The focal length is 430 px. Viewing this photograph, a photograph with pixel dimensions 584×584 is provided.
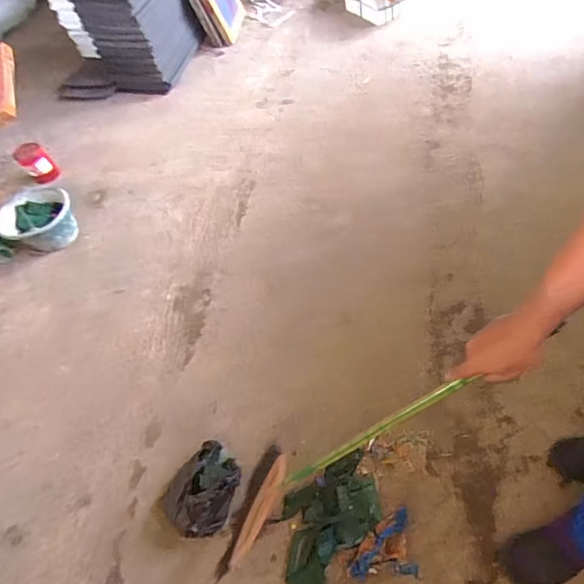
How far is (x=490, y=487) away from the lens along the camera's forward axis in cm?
104.1

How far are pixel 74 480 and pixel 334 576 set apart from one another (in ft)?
2.419

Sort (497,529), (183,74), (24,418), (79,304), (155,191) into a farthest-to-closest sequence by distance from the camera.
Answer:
(183,74)
(155,191)
(79,304)
(24,418)
(497,529)

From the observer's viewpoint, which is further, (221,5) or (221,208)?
(221,5)

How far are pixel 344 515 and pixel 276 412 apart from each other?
13.35 inches

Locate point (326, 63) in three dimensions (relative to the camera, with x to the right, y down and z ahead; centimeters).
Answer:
(17.7, -112.4, 202.9)

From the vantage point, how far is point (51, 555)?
118.2 centimetres

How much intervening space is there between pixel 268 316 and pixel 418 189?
719 millimetres

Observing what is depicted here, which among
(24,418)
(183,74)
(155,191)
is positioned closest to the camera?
(24,418)

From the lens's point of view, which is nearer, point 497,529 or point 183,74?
point 497,529

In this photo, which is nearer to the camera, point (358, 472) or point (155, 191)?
point (358, 472)

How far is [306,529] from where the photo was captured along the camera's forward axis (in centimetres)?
105.8

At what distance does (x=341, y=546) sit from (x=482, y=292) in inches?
34.92

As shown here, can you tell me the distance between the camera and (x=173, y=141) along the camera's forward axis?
1862mm

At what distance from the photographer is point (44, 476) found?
50.38 inches

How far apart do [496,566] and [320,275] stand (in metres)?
0.956

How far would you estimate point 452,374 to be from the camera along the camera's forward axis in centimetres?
65.7

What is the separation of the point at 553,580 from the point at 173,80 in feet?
7.627

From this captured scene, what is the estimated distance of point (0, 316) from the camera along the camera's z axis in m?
1.583

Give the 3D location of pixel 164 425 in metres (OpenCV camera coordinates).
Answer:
(-0.346, 0.371, 1.287)

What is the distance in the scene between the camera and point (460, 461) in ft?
3.550

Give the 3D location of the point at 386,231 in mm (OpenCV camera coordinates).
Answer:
(345, -221, 1483)

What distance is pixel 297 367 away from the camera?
4.512 ft
